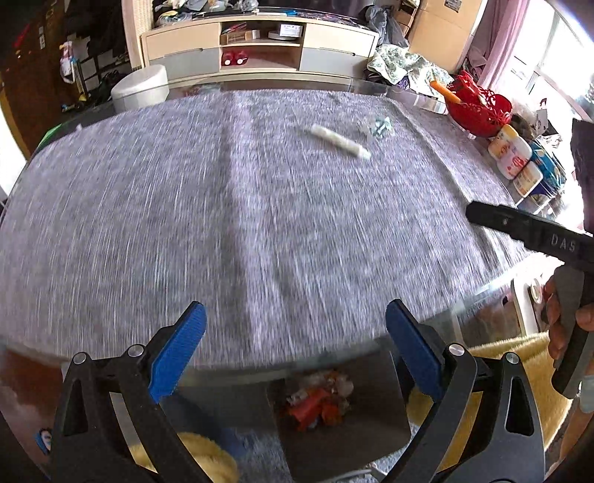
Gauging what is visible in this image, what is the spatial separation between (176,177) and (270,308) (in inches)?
6.64

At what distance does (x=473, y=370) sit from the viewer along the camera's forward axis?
0.05 meters

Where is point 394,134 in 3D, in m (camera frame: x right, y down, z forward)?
(0.154, -0.168, 0.317)

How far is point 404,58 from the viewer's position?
43.70 inches

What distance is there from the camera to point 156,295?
152mm

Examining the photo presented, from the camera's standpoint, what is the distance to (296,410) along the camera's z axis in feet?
1.27

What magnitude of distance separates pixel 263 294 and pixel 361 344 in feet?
0.28

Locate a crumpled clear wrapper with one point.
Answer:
(376, 127)

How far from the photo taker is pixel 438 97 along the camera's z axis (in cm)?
121.1

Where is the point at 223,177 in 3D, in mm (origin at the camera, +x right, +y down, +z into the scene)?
(-76, -63, 219)

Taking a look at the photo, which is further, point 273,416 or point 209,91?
point 273,416

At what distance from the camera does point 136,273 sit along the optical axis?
157mm

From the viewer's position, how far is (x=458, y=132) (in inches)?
15.57

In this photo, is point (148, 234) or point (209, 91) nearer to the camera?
point (148, 234)

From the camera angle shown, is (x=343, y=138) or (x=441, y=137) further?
(x=441, y=137)

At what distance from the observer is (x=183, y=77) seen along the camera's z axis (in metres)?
1.04

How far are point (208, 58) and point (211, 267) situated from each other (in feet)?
4.83

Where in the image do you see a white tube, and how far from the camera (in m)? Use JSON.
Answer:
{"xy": [340, 141], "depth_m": 0.266}

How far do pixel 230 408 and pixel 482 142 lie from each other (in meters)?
0.91
